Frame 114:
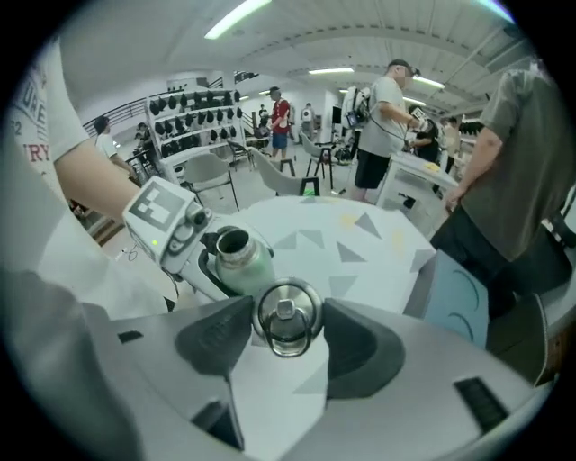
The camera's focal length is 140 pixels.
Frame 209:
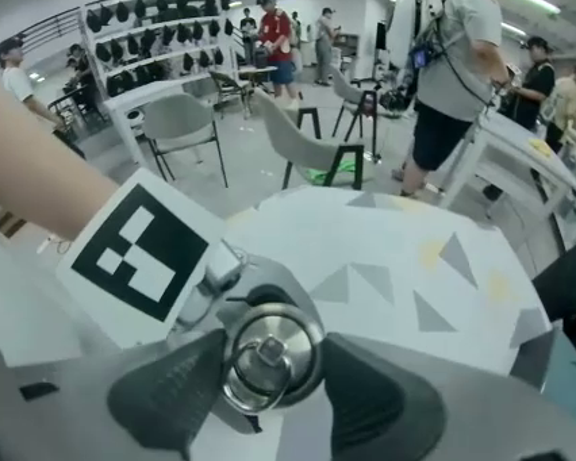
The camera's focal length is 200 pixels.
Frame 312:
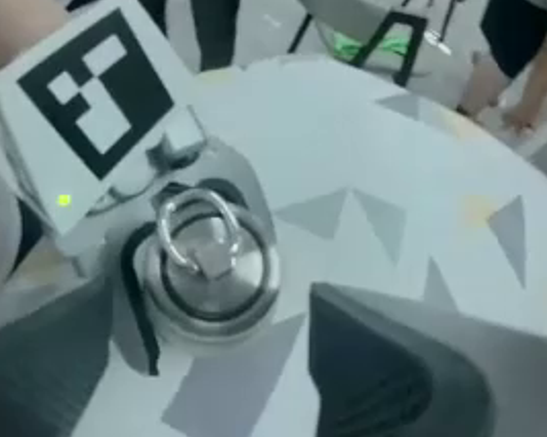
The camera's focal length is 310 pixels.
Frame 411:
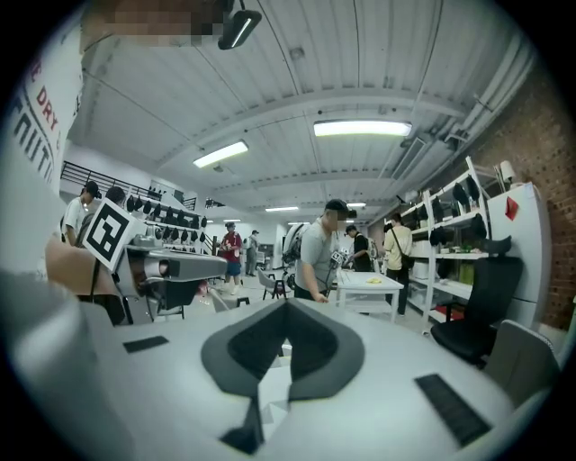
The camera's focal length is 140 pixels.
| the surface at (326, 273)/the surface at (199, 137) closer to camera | The surface at (326, 273) |
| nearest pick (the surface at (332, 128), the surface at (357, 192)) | The surface at (332, 128) |
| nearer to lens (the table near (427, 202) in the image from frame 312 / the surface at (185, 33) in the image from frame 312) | The table near (427, 202) in the image from frame 312 |
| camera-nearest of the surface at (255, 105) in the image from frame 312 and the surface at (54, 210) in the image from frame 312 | The surface at (54, 210) in the image from frame 312 |
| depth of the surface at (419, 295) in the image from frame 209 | 0.241 metres |
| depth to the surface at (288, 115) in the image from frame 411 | 1.540 metres |
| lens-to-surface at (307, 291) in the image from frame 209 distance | 0.251 metres |
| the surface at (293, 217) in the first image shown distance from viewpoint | 0.362 metres |
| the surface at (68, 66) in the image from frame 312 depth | 0.081 metres |
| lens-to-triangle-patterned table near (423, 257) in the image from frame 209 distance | 0.280 metres |
